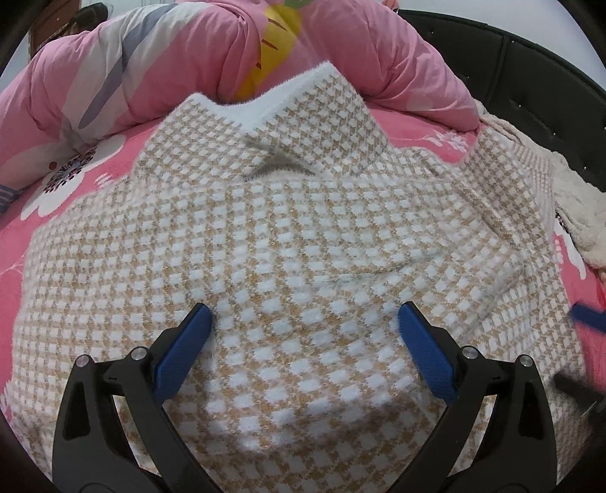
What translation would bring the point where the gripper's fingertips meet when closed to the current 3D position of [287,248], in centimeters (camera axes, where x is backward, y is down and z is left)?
(-0.1, -3.1, 0.9)

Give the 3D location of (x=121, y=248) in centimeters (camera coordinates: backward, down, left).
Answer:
(-12.4, 0.4, 12.6)

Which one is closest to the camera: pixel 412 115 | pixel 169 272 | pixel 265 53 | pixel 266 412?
pixel 266 412

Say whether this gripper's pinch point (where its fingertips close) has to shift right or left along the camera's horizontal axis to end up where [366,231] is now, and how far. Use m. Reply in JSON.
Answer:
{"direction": "right", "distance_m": 0.041}

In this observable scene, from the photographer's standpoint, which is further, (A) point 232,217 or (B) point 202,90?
(B) point 202,90

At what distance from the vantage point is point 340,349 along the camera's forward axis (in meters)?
0.100

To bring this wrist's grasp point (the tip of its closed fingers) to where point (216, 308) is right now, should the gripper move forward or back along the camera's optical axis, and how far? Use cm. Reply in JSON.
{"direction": "back", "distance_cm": 2.6}

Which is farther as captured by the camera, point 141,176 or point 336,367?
point 141,176

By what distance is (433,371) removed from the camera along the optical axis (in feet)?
0.225

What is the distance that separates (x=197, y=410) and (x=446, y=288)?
15.1 centimetres

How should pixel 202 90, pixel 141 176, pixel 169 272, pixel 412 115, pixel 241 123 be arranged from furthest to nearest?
pixel 412 115 → pixel 202 90 → pixel 241 123 → pixel 141 176 → pixel 169 272

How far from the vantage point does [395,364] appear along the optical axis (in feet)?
0.306

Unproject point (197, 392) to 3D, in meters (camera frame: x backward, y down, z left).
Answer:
(-0.079, 0.066, 0.047)

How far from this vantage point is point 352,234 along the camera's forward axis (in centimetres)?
14.7

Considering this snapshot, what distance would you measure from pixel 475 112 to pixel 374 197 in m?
0.477

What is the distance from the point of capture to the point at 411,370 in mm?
89

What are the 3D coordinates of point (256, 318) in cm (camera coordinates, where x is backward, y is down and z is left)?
(-10.3, 3.5, 2.2)

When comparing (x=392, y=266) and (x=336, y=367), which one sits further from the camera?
(x=392, y=266)

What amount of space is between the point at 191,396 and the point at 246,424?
2.8cm

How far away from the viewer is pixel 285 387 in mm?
84

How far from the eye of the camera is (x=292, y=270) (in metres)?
0.121

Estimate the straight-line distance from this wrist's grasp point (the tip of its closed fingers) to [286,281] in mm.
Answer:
23

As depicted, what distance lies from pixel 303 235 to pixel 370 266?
0.044 metres

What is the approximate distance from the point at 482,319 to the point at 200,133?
0.891 feet

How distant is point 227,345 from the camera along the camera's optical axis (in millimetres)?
96

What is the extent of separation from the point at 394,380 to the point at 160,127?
26.9 centimetres

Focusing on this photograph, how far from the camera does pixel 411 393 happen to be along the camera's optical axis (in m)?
0.082
